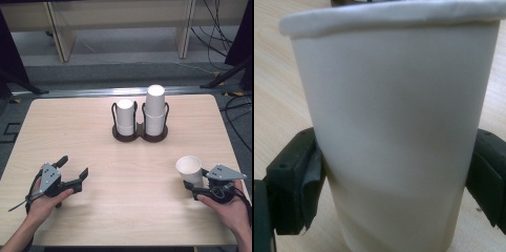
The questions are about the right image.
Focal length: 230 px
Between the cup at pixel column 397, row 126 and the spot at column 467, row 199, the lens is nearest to the cup at pixel column 397, row 126.
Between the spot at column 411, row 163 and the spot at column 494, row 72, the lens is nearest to the spot at column 411, row 163.
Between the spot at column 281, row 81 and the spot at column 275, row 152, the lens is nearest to the spot at column 275, row 152.
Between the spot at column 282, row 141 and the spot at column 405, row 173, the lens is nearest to the spot at column 405, row 173.
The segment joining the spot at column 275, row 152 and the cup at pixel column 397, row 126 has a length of 12.6 cm.
